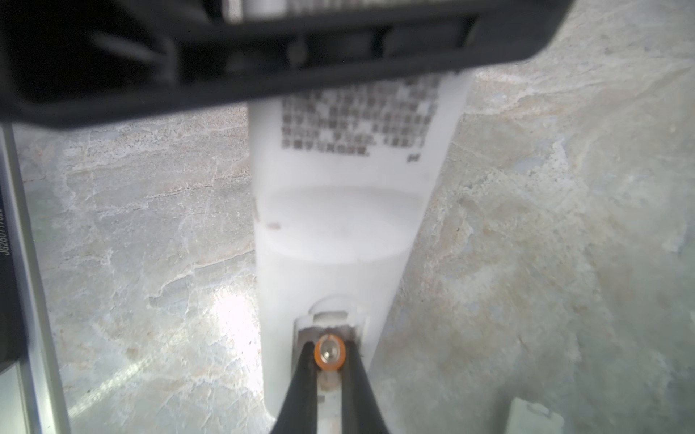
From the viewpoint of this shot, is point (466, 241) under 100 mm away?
No

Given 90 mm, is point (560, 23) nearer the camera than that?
Yes

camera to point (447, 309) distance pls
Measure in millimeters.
Around 151 mm

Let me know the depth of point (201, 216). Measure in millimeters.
Around 187 mm

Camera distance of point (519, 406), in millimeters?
Around 127 mm

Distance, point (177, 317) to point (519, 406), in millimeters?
Around 210 mm

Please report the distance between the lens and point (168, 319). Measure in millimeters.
Around 168 mm

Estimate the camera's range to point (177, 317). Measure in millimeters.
Around 168 mm

